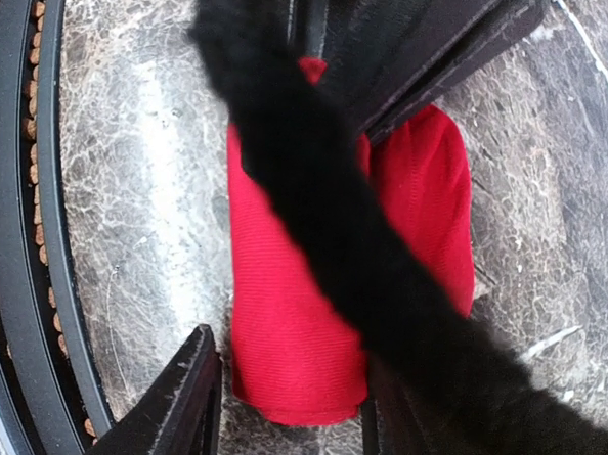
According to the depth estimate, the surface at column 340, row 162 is 3.0 inches from the camera.
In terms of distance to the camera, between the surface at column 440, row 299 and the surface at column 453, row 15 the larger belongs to the surface at column 440, row 299.
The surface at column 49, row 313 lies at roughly 3.9 inches from the camera.
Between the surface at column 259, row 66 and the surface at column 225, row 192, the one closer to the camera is the surface at column 259, row 66.
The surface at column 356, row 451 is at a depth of 4.0 inches.
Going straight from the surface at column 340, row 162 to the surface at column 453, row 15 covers 1.6 inches.
